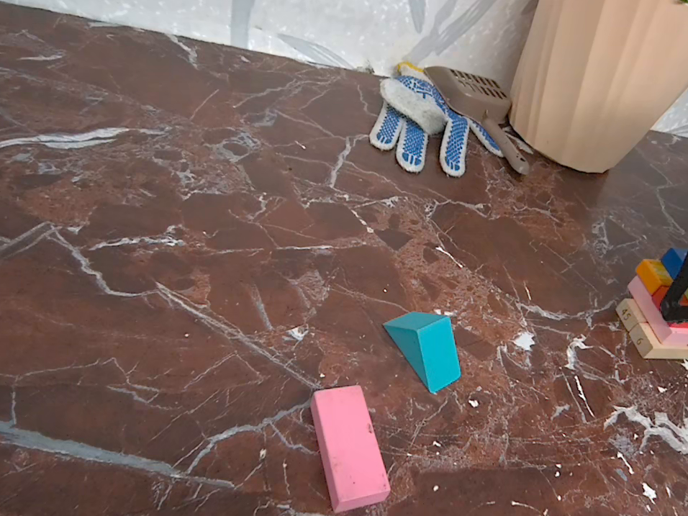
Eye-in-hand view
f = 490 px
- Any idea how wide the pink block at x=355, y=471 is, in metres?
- 0.031 m
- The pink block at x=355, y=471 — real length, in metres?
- 0.062 m
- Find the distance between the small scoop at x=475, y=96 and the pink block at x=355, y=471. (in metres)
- 0.445 m
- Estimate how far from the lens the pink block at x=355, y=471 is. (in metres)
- 0.256 m
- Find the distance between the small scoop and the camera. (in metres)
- 0.561 m
